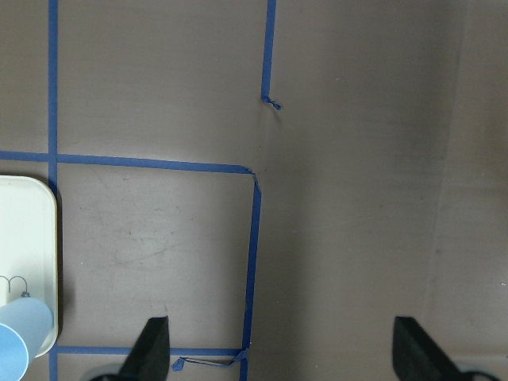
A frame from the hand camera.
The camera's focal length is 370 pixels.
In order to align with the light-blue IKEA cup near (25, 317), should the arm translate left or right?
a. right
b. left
b.
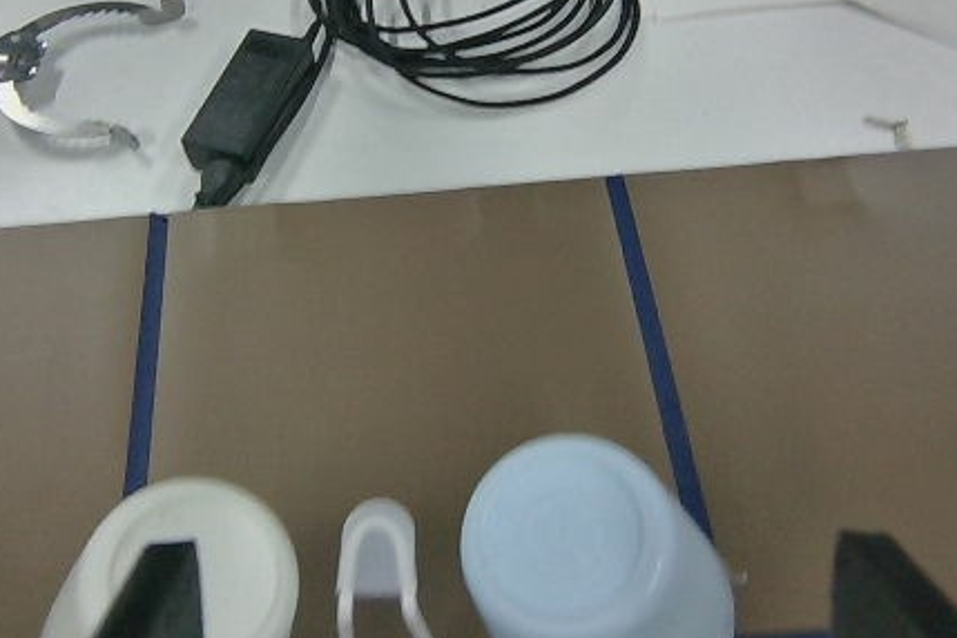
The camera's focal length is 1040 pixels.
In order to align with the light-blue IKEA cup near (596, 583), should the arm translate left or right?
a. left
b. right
b.
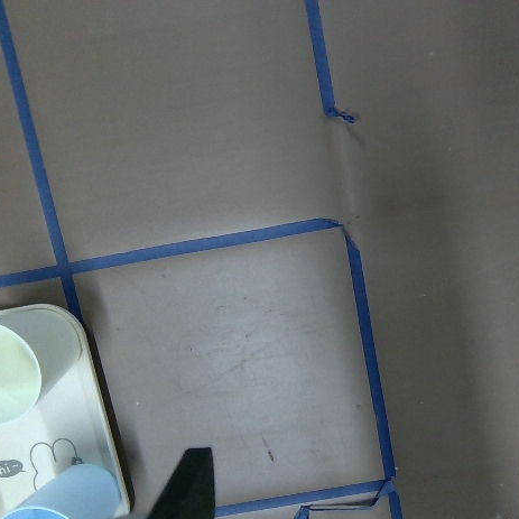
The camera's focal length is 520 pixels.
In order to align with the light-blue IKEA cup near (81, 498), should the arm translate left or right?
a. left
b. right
a.
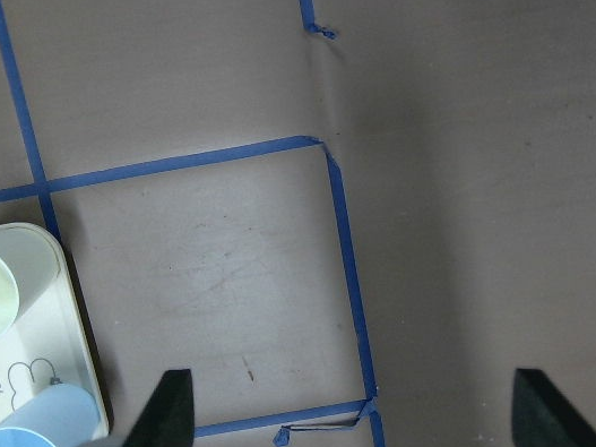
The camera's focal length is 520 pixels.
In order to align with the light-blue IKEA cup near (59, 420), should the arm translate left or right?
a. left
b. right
a.
